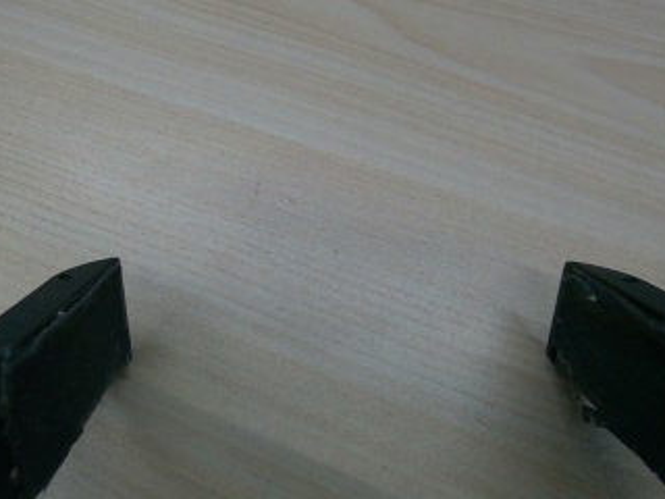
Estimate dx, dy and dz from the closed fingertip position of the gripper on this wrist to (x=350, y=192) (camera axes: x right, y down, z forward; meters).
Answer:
(0.004, -0.021, 0.007)

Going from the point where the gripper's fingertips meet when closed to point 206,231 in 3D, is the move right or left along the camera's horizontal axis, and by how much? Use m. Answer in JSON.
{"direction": "left", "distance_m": 0.032}

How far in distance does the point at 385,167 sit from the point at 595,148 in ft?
0.199

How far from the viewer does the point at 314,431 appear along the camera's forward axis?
0.092 metres

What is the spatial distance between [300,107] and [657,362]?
4.05 inches

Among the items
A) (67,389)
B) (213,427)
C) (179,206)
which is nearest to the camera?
(67,389)

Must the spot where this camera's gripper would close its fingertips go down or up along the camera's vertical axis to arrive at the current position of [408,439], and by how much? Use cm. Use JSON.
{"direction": "down", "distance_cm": 3.2}

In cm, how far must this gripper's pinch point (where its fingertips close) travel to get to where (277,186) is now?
2.8

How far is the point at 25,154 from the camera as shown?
117 mm

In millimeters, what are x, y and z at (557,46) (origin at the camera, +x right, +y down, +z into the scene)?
(73, -66, 151)

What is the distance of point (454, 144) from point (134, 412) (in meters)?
0.106

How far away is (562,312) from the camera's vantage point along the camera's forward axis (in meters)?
0.087

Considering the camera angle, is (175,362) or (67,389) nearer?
(67,389)

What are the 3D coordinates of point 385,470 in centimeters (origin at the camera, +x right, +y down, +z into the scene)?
(1.0, 4.4, 9.0)

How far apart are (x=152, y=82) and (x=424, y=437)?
122 mm

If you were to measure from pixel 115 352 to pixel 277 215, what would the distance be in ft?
0.170

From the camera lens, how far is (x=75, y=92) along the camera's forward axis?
5.07 inches

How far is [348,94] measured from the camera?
13.5 cm

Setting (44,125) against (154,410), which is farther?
(44,125)

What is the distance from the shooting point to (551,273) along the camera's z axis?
11.4 centimetres

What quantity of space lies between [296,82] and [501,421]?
0.347 feet

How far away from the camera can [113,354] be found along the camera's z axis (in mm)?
77

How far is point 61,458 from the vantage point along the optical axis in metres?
0.062

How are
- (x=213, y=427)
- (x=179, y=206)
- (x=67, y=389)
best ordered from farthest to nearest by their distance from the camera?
1. (x=179, y=206)
2. (x=213, y=427)
3. (x=67, y=389)

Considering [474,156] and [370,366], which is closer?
[370,366]

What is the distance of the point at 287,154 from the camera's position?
12.3cm

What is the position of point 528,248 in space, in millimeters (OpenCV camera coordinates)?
(49, 0, 116)
